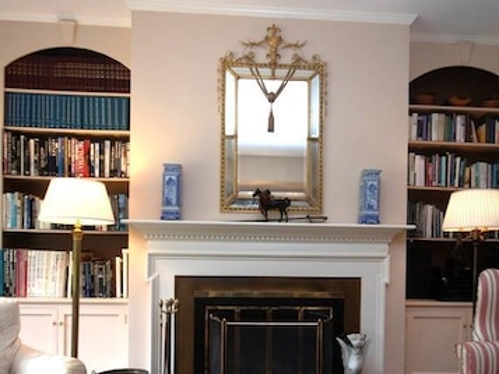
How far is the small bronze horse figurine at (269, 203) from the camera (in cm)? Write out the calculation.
Edge pixels: (257, 203), (291, 203)
True size ≈ 22.3 cm
Apparent size = 291 − 257 = 34 px
Focal length ≈ 440 px
Distance from the camera = focal length × true size ÷ apparent size = 440 × 22.3 ÷ 34 = 288.6 cm
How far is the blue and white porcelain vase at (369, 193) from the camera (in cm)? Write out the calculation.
Edge pixels: (370, 168), (368, 224)
True size ≈ 38.5 cm
Apparent size = √((370 − 368)² + (224 − 168)²) = 56 px
Distance from the camera = focal length × true size ÷ apparent size = 440 × 38.5 ÷ 56 = 302.5 cm
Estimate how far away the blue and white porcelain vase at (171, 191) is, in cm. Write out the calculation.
Edge pixels: (172, 163), (171, 220)
True size ≈ 38.0 cm
Apparent size = √((172 − 171)² + (220 − 163)²) = 57 px
Distance from the camera = focal length × true size ÷ apparent size = 440 × 38.0 ÷ 57 = 293.3 cm
